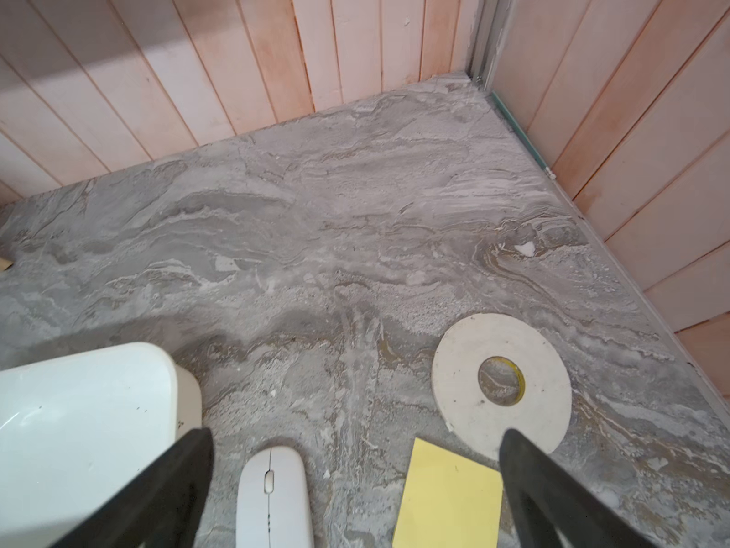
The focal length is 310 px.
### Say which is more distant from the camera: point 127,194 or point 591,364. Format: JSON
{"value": "point 127,194"}

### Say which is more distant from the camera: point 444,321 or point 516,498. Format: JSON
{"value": "point 444,321"}

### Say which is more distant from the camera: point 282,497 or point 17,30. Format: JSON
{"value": "point 17,30"}

